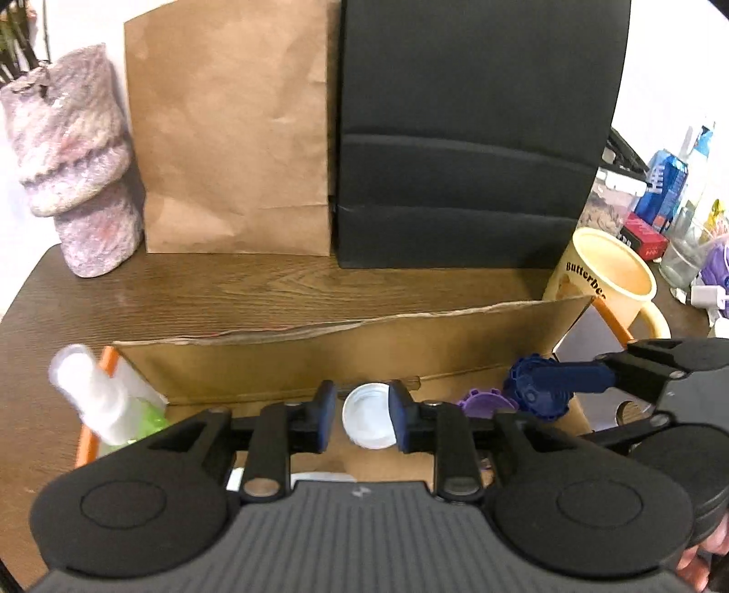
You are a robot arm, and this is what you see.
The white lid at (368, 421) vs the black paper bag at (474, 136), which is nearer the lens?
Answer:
Should be the white lid.
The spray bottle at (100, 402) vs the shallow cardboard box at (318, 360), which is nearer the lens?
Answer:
Should be the spray bottle.
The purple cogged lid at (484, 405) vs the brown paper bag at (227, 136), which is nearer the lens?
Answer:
Should be the purple cogged lid.
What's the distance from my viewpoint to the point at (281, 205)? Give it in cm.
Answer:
It's 29.8 cm away.
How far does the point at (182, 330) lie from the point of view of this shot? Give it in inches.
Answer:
It's roughly 10.2 in from the lens.
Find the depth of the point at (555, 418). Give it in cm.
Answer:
Estimated at 19.8 cm.
